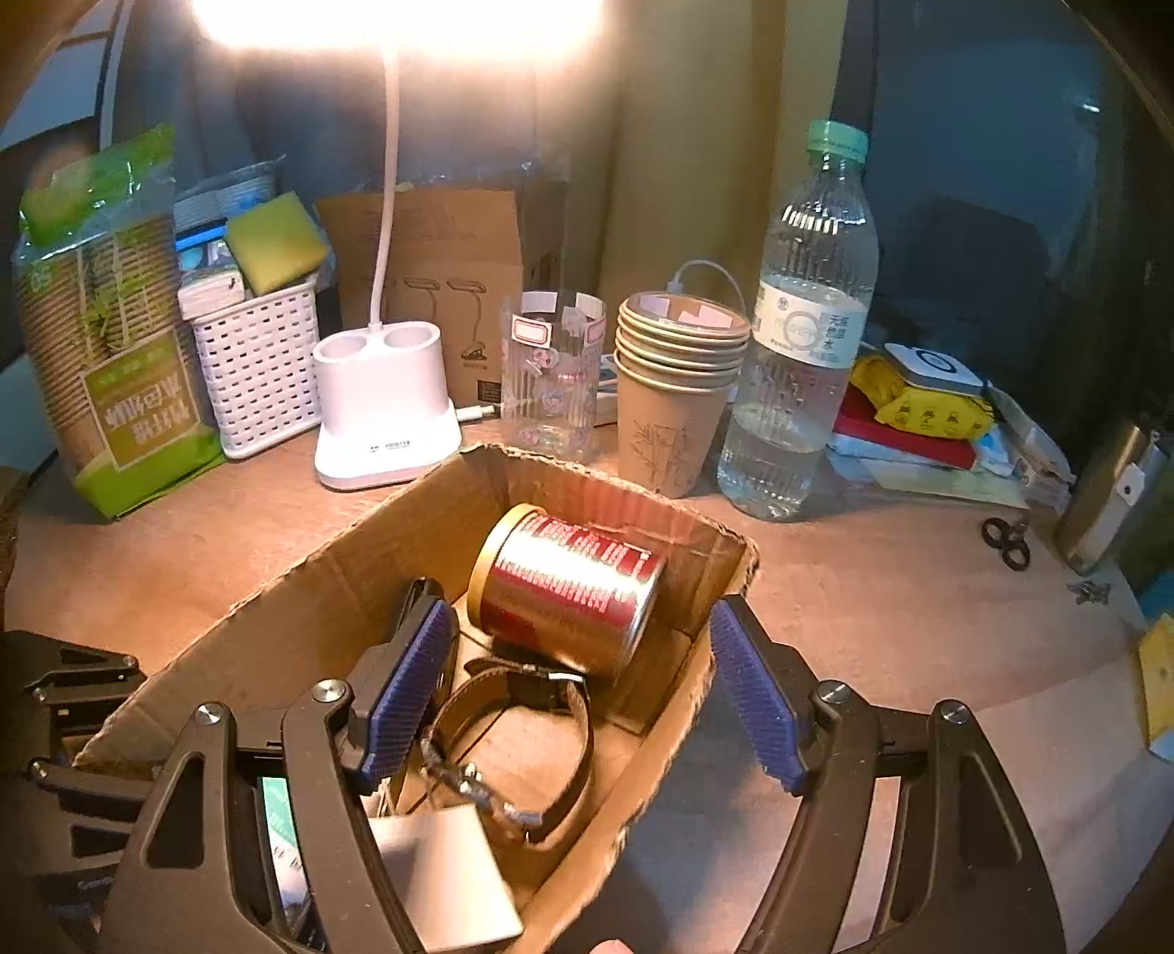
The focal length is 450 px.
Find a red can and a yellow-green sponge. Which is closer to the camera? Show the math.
Red can: pixel (569, 588), depth ≈ 14.8 cm
Yellow-green sponge: pixel (275, 243), depth ≈ 21.8 cm
Comparison: 14.8 < 21.8
Answer: red can
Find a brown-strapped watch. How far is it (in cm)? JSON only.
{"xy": [513, 734], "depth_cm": 15.6}
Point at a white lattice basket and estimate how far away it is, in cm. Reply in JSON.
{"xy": [257, 368], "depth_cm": 24.8}
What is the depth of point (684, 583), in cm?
18.2
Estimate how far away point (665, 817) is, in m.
0.133
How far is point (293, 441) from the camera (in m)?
0.294
